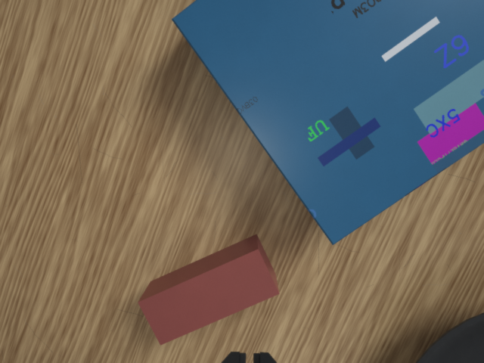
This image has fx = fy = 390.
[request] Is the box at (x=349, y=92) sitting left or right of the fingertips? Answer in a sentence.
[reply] Horizontally, the box at (x=349, y=92) is offset from the gripper to the right.
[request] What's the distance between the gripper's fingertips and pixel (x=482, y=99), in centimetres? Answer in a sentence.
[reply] From the fingertips, the distance to pixel (x=482, y=99) comes to 16.4 cm.
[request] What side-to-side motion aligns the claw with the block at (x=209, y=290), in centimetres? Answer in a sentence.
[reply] In the left-right direction, the block at (x=209, y=290) is displaced from the claw by 2.3 cm left.
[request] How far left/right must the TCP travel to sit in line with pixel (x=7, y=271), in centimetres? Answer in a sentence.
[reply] In the left-right direction, pixel (x=7, y=271) is displaced from the claw by 15.7 cm left.
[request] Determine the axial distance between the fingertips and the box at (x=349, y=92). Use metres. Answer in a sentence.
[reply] Only counting the approach direction, the box at (x=349, y=92) is forward of the fingertip plane by 0.095 m.
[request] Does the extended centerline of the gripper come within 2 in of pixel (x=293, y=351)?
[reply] Nope.
